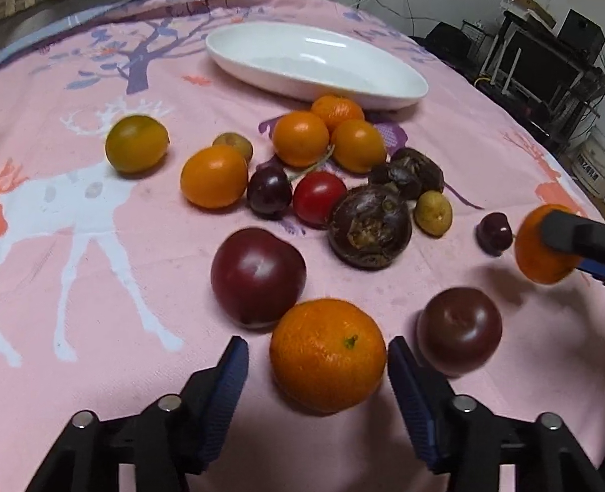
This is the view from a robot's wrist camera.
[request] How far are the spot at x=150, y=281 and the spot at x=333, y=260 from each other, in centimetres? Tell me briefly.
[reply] Roughly 9.3 centimeters.
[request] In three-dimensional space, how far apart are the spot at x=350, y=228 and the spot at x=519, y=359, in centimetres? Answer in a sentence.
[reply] They're about 12.4 centimeters apart.
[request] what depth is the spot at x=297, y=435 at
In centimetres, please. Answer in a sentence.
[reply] I'd estimate 10.4 centimeters.
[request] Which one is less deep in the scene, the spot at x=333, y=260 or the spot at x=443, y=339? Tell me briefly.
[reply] Closer: the spot at x=443, y=339
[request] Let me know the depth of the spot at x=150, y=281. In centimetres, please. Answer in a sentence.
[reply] Its depth is about 13.3 centimeters.
